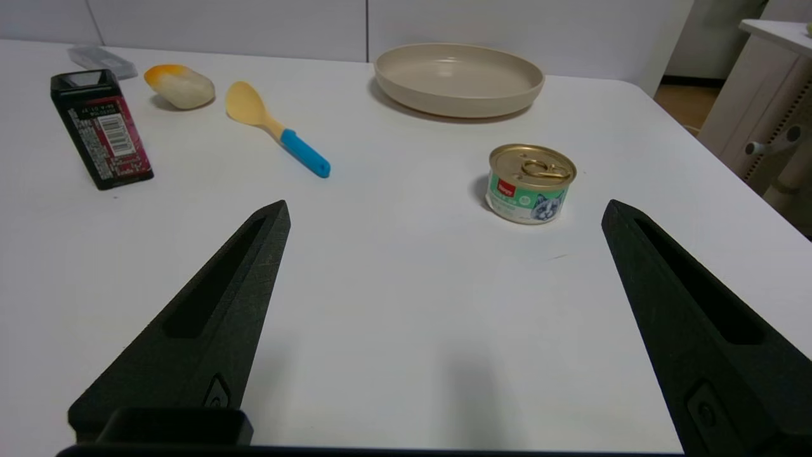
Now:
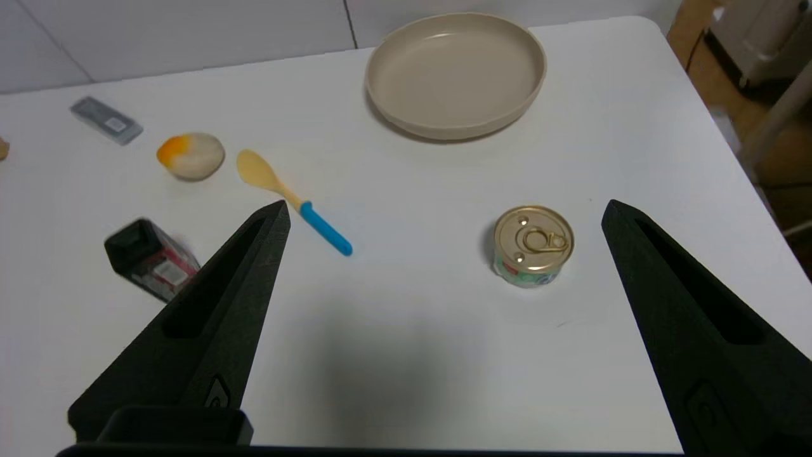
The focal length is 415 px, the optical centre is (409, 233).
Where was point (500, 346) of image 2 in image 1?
[488, 266]
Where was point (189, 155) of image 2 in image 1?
[180, 77]
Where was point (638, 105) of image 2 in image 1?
[628, 128]
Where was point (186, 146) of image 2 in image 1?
[179, 72]
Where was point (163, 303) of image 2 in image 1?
[93, 184]
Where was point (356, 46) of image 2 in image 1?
[368, 60]
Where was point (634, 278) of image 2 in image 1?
on the gripper
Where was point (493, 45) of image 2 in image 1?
[494, 71]
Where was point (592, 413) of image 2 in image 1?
[600, 339]
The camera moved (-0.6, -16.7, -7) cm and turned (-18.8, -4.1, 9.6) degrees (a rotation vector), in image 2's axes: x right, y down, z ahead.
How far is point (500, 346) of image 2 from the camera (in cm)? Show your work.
In image 1: (488, 266)
Lens distortion: small
With the camera's turn undone = (488, 266) rotated by (18.8, 4.1, -9.6) degrees = (515, 110)
Disparity in y = 110 - 346 = -236 px
Pixels from centre = 110 - 233 = -123 px
Depth = (focal length * move down - pixels from centre * move ahead) / disparity = (415 * (-16.7) - (-123) * (-7)) / (-236) = (-6930.5 - 861) / (-236) = -7791.5 / (-236) = 33.0 cm
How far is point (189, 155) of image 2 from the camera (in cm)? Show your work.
In image 1: (180, 77)
Lens distortion: small
With the camera's turn undone = (180, 77) rotated by (18.8, 4.1, -9.6) degrees = (142, -47)
Disparity in y = -47 - 155 = -202 px
Pixels from centre = -47 - 233 = -280 px
Depth = (focal length * move down - pixels from centre * move ahead) / disparity = (415 * (-16.7) - (-280) * (-7)) / (-202) = (-6930.5 - 1960) / (-202) = -8890.5 / (-202) = 44.0 cm
